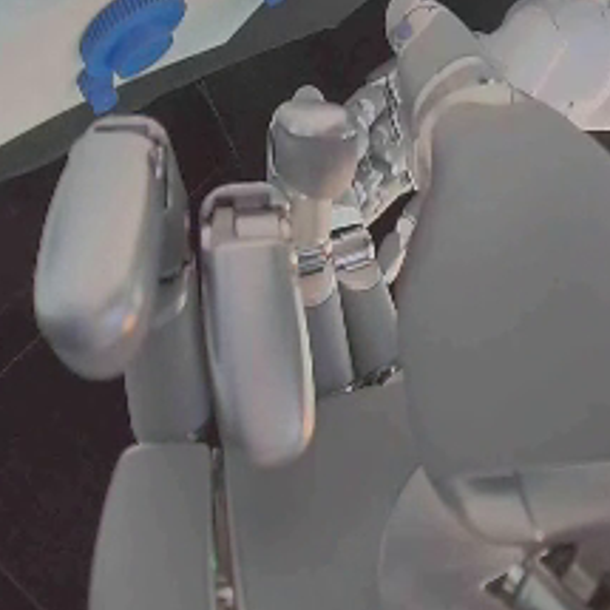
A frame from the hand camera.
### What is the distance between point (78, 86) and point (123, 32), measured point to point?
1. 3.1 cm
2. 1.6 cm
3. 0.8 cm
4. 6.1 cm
4.

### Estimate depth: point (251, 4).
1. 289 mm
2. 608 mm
1.

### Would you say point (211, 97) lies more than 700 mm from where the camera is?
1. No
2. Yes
2.

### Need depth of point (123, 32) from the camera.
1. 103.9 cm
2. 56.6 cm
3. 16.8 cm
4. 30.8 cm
3.

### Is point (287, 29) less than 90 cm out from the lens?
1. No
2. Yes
2.

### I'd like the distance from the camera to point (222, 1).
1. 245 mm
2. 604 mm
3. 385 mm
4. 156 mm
1.

